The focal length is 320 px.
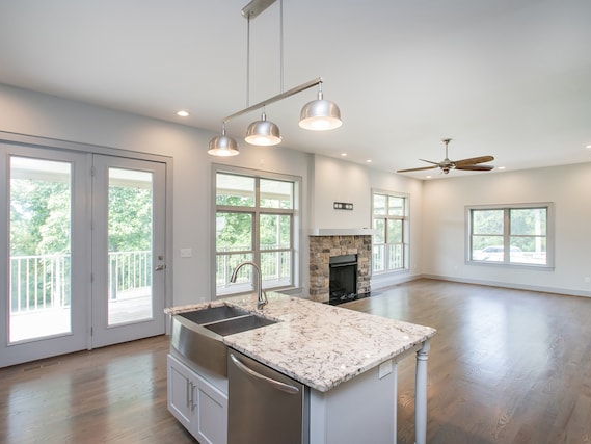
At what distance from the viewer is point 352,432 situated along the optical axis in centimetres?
142

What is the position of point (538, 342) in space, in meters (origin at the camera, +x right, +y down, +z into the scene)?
(3.16, 1.57, 4.14)

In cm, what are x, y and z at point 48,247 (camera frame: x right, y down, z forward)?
(-272, 28, 355)

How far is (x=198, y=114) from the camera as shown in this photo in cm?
412

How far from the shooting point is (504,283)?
7.94 metres

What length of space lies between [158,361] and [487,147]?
598cm

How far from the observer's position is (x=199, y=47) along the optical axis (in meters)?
2.58

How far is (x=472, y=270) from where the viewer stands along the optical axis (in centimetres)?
848

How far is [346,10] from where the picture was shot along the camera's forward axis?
211 cm

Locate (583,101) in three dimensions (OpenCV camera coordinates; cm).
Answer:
(322, -135, 356)

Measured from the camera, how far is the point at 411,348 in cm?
173

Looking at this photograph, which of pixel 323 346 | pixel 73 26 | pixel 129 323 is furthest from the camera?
pixel 129 323

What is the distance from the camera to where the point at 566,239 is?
7.06 meters

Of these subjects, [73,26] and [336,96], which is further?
[336,96]

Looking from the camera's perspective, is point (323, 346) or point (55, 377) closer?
point (323, 346)

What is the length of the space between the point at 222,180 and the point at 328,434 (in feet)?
14.0

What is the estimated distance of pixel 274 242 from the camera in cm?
586

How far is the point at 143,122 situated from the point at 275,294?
298 centimetres

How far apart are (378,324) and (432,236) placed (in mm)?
8033

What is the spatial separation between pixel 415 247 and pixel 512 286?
2.46 metres

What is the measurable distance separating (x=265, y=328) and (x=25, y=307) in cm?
307

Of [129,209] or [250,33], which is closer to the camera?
[250,33]

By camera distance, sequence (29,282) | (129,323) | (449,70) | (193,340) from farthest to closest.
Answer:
(129,323), (29,282), (449,70), (193,340)
